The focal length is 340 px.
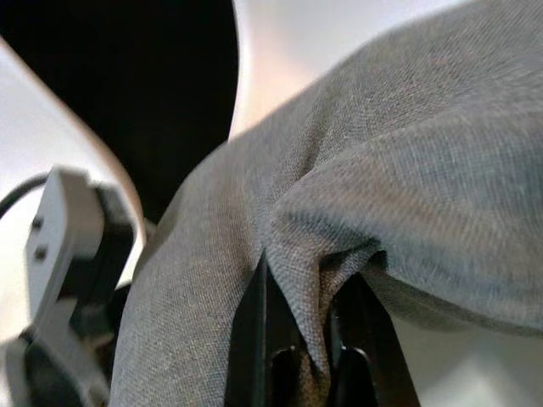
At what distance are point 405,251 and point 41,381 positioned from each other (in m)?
0.128

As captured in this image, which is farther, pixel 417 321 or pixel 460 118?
pixel 417 321

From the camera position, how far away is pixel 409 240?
65 mm

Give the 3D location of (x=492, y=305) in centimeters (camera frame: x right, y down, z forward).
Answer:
(4.2, 2.0, 6.6)

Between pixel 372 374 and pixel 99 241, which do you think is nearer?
pixel 372 374

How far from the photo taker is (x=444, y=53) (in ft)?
0.279

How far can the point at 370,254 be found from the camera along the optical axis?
0.241ft

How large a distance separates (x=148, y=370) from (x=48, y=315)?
4.3 cm

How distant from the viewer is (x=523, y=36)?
0.077 meters

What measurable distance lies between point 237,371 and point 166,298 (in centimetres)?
4.7

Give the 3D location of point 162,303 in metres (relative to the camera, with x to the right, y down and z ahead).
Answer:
(-0.033, 0.031, 0.103)

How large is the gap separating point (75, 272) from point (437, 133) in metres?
0.104

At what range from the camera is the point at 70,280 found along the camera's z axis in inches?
4.11

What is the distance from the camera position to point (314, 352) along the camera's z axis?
0.067 meters

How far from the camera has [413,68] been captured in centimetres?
8.8

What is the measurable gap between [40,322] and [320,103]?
0.113m

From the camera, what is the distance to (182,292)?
0.102 meters

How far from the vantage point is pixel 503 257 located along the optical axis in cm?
6.1

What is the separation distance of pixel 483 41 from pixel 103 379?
0.494ft

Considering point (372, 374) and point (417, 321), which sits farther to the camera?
point (417, 321)

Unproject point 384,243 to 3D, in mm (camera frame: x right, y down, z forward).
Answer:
(23, 9, 69)
